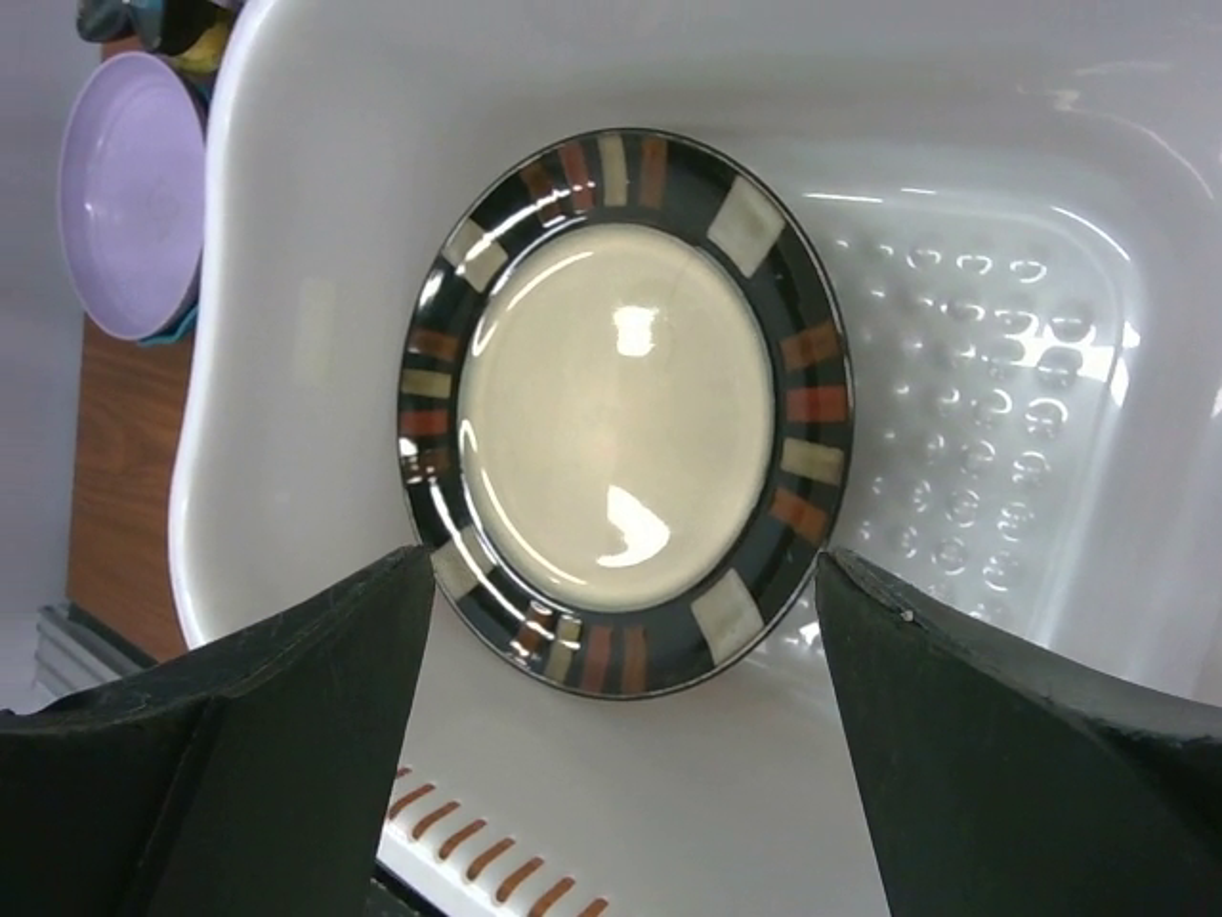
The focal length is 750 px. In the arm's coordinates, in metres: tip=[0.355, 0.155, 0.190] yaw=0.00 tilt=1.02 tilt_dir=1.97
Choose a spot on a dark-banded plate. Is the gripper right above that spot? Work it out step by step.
Dark-banded plate: at (625, 402)
Going straight down, the gripper lands at: (864, 525)
Error right in the image ≈ -0.085 m
Error up in the image ≈ 0.050 m
Image right, in the arm's axes = (cos(yaw), sin(yaw)) = (cos(0.00), sin(0.00)) = (1.000, 0.000)
Image up, in the arm's axes = (-sin(yaw), cos(yaw)) = (0.000, 1.000)
Move = error right × image right + error up × image up = -0.085 × (1.000, 0.000) + 0.050 × (0.000, 1.000) = (-0.085, 0.050) m
New position = tip + move = (0.355, 0.155) + (-0.085, 0.050) = (0.270, 0.205) m
Length of the move = √((-0.085)² + 0.050²) = 0.099 m
Lined up (within 0.02 m)? 0.099 ≥ 0.02, so no
